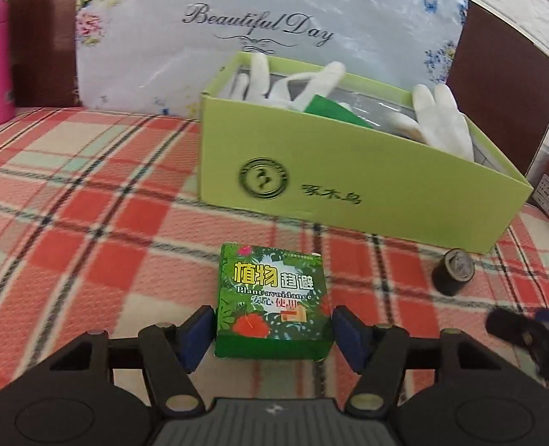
Point (461, 233) has a depth from the camera of 242 mm.
Weighing point (11, 173) against point (105, 38) for camera distance, the nearer is point (11, 173).
The depth at point (336, 54) is 321 mm.
Point (405, 354) sits 79 mm from the camera.
